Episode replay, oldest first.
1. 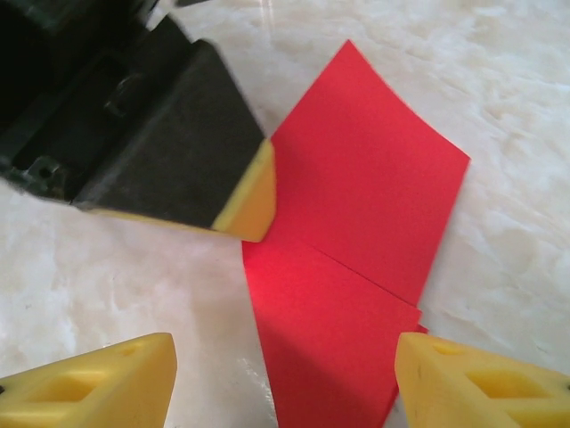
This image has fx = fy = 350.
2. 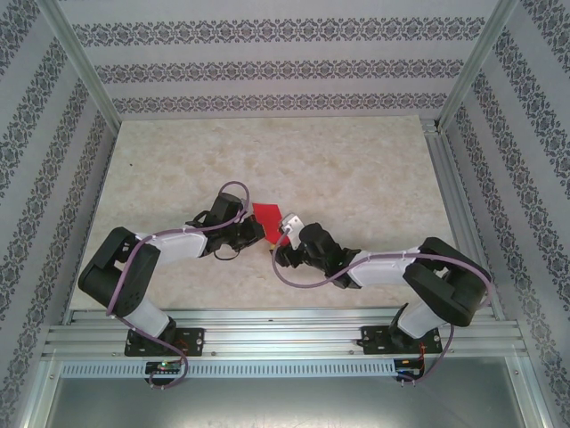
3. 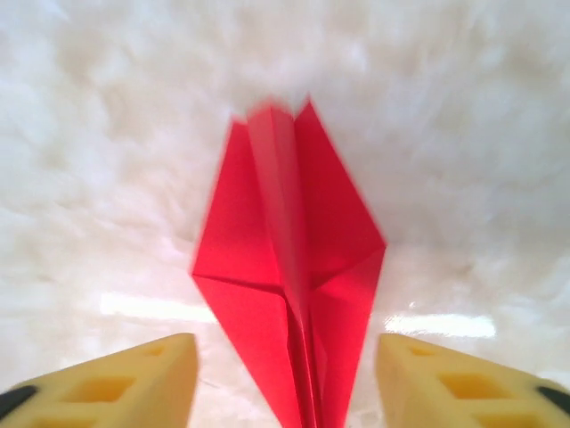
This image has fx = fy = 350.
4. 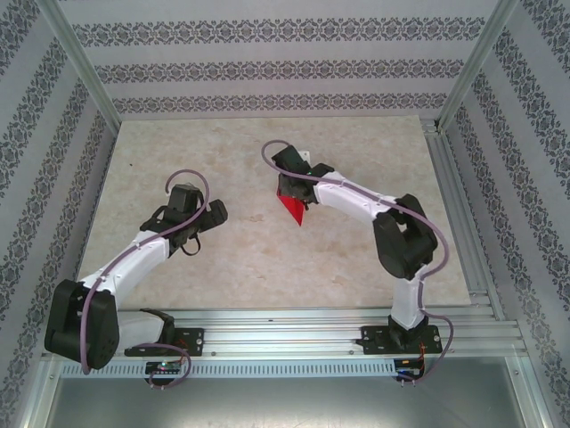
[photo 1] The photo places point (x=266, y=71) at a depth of 25.1cm.
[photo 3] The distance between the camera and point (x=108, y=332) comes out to 19.4cm.
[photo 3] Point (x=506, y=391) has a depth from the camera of 6.2cm.
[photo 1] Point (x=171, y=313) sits 16.2cm from the camera.
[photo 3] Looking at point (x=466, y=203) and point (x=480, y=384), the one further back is point (x=466, y=203).
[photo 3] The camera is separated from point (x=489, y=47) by 21.3cm.
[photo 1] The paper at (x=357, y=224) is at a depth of 16.8cm.
